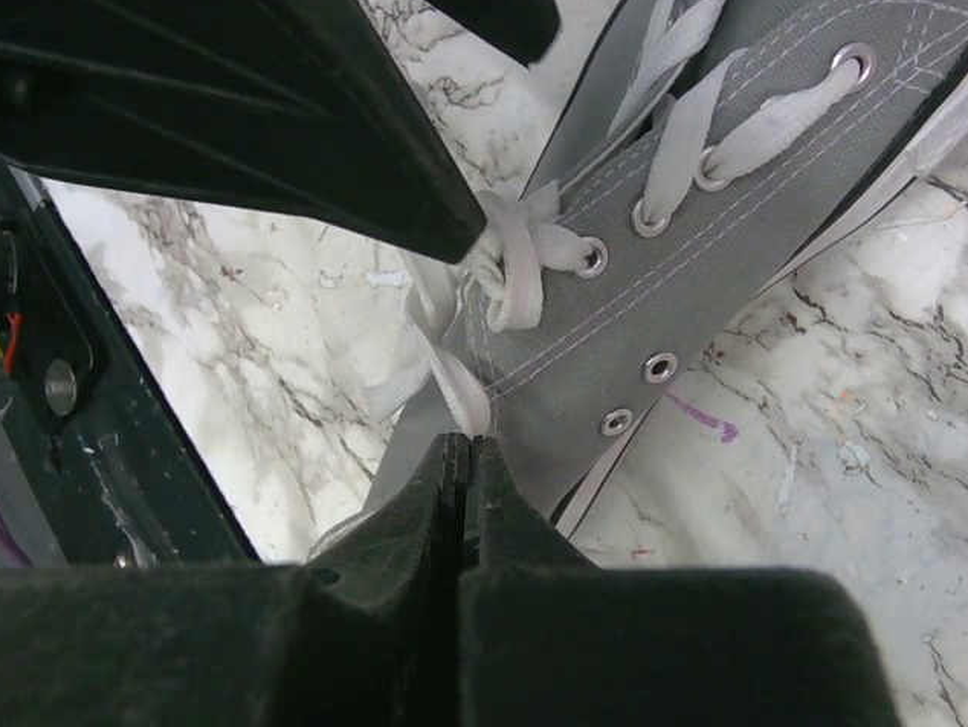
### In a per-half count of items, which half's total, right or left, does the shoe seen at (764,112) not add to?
left

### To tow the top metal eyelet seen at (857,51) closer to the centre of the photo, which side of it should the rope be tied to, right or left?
left

